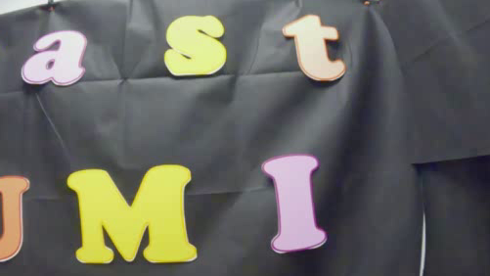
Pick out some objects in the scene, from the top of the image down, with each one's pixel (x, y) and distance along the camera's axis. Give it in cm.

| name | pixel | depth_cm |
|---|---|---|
| yellow letter | [310, 36] | 97.3 |
| yellow letter | [196, 49] | 93.6 |
| pink letter a | [59, 59] | 88.8 |
| purple letter I | [290, 174] | 86.7 |
| yellow letter | [157, 207] | 84.1 |

